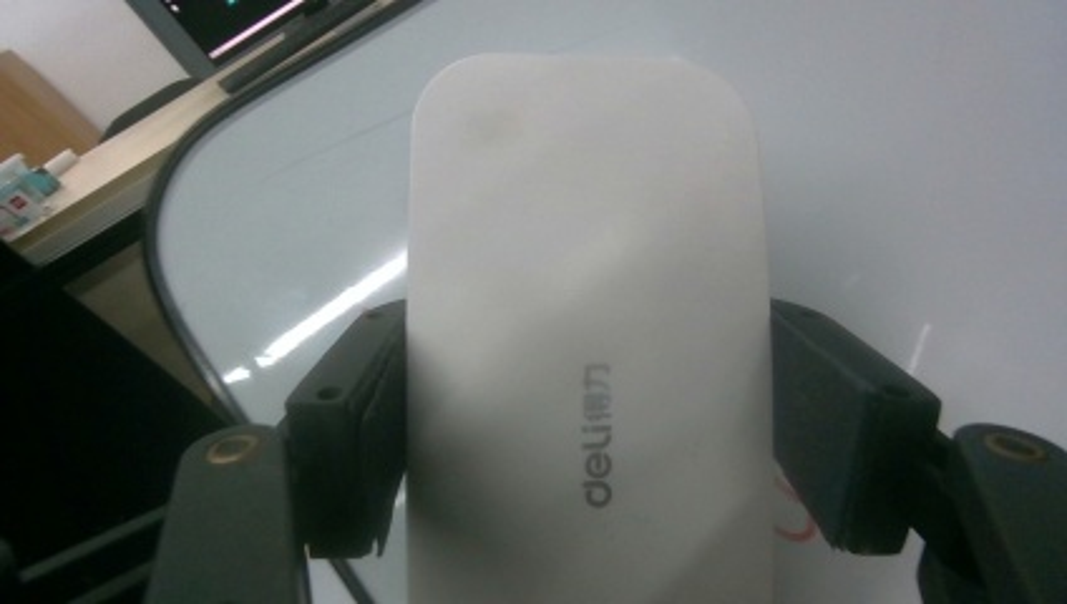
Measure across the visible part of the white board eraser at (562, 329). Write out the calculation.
Real size ≈ 5.9 cm
Edge pixels: (408, 329), (768, 329)
Size in pixels = 768 - 408 = 360 px
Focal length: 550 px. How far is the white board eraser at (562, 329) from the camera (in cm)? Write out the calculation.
Depth = focal length * real size / size in pixels = 550 * 5.9 / 360 = 9.0 cm
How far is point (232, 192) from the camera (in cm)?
11.5
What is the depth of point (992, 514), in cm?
5.4
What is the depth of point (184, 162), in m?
0.114
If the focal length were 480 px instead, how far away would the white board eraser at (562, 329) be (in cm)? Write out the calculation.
Depth = focal length * real size / size in pixels = 480 * 5.9 / 360 = 7.9 cm
